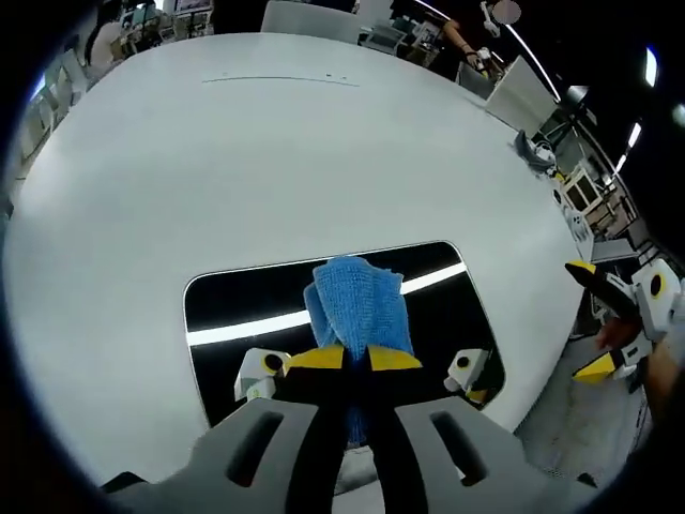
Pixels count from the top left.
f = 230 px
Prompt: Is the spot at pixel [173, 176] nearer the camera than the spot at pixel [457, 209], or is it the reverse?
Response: the spot at pixel [173, 176]

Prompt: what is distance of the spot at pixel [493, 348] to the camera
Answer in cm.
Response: 16.9 centimetres

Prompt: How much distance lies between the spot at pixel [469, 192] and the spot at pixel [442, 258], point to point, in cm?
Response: 15.1 centimetres

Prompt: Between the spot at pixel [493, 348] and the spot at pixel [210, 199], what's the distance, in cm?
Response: 28.1 centimetres

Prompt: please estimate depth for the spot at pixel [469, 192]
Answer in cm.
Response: 28.4 centimetres

